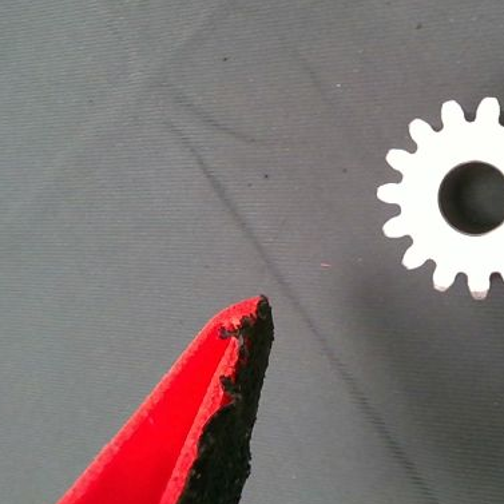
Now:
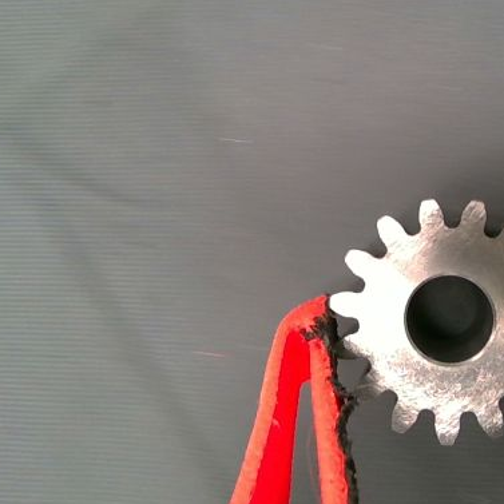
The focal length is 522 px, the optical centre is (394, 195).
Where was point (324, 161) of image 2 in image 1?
[410, 100]
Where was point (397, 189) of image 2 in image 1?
hidden
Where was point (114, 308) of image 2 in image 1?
[246, 228]
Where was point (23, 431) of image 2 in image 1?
[188, 321]
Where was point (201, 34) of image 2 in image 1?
out of view
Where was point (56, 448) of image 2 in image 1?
hidden
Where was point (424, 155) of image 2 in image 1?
[500, 91]
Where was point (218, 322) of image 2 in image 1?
[328, 239]
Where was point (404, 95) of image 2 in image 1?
[481, 36]
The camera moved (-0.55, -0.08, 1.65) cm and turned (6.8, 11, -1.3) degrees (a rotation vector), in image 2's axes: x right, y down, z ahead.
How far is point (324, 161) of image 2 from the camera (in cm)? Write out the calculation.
Match in image 1: (410, 100)
Lens distortion: small
Without the rotation = (410, 100) rotated by (-6.8, -11, 1.3) degrees = (311, 162)
Parallax in x = 311 - 324 = -13 px
Pixels from centre = 311 - 394 = -83 px
Depth = (focal length * move right - pixels from centre * move ahead) / parallax = (522 * (-0.55) - (-83) * 1.65) / (-13) = (-287.1 - (-136.95)) / (-13) = -150.15 / (-13) = 11.6 cm
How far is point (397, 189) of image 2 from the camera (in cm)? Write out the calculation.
Match in image 1: hidden, so can't triangulate
Depth by eye: about 11.6 cm
